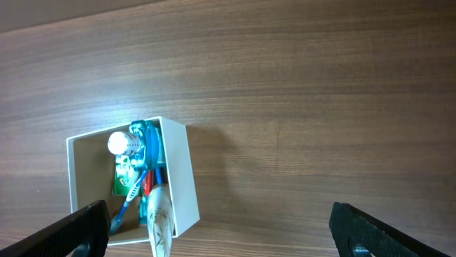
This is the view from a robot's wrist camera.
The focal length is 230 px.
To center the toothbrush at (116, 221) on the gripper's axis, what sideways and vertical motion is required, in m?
Move 0.219 m to the left and 0.287 m down.

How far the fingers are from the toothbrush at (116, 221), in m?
0.447 m in a straight line.

